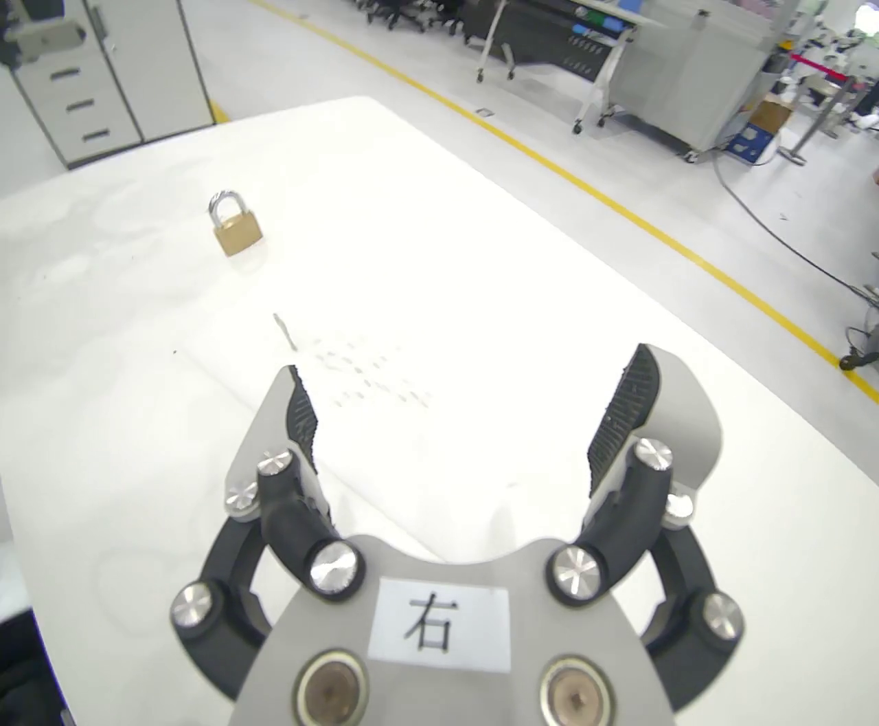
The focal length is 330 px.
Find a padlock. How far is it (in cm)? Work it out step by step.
Pixel: (236, 233)
Endpoints: (214, 229), (251, 211)
Span in the image = sqrt((251 - 214)^2 + (229 - 211)^2) = 41 px
Real span ≈ 4.2 cm
Depth = focal length * real span / span in the image = 330 * 4.2 / 41 = 33.8 cm
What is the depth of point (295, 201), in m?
0.41
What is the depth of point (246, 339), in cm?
29.7
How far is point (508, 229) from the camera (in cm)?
42.7
